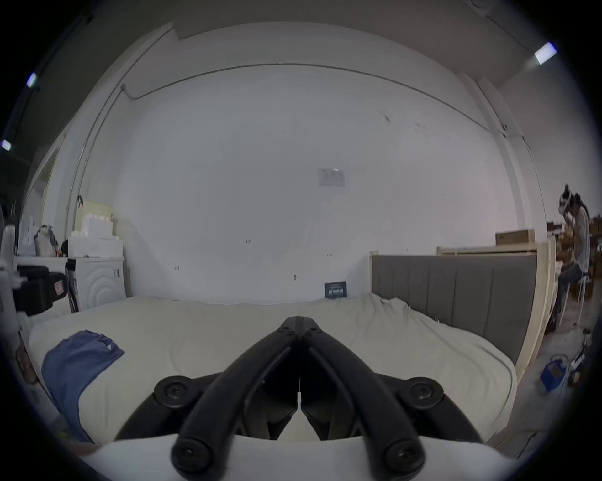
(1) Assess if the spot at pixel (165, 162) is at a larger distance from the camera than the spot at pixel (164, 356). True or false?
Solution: True.
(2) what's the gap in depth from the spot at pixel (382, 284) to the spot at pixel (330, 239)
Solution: 0.29 m.
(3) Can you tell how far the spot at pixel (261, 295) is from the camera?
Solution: 1.28 m.
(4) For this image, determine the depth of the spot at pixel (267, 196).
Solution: 1.35 m.
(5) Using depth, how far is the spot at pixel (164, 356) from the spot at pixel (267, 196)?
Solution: 1.22 m.
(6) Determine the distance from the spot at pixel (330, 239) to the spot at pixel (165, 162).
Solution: 1.71 m.
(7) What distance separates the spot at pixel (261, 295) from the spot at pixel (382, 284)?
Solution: 0.87 m.
